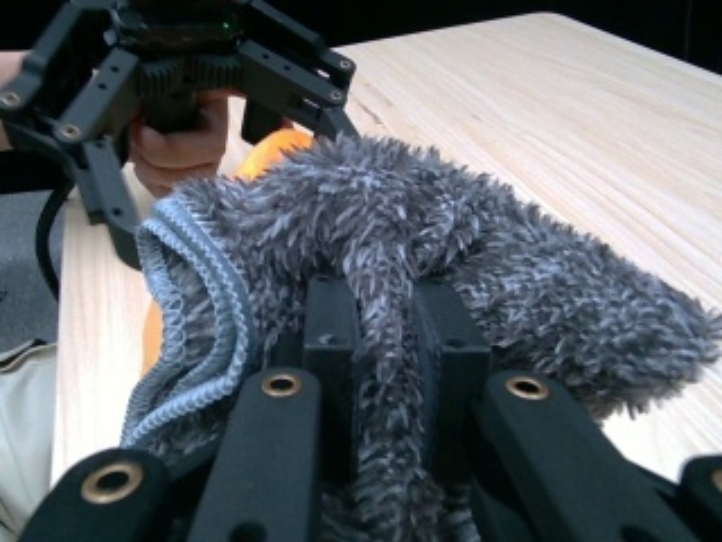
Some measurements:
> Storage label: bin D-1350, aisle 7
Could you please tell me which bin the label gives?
The label gives bin D-1350.
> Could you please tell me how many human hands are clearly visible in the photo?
There is one hand clearly visible.
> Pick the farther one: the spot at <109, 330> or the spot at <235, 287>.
the spot at <109, 330>
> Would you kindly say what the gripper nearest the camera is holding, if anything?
A fluffy grey cloth.
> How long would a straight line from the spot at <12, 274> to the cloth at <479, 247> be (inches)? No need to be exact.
60 inches
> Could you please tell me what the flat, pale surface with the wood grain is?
It is a light wooden tabletop.
